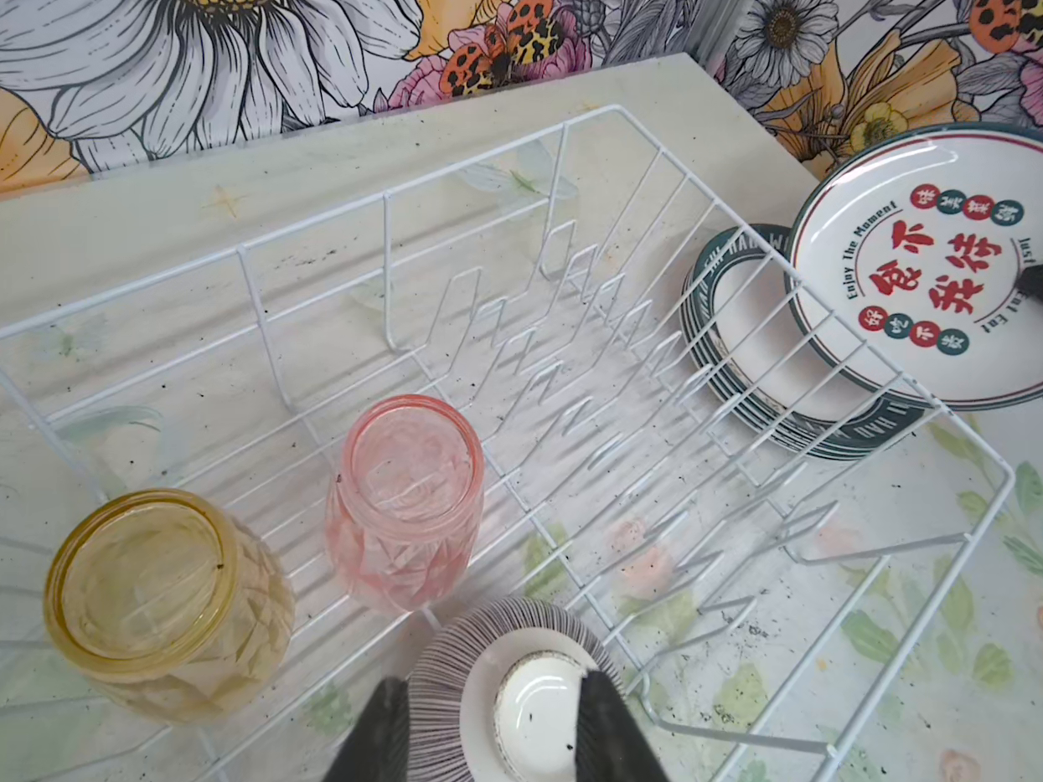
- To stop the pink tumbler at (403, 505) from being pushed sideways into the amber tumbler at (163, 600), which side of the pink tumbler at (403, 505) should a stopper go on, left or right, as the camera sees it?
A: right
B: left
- B
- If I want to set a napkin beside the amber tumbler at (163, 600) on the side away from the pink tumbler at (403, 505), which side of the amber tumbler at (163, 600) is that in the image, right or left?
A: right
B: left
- B
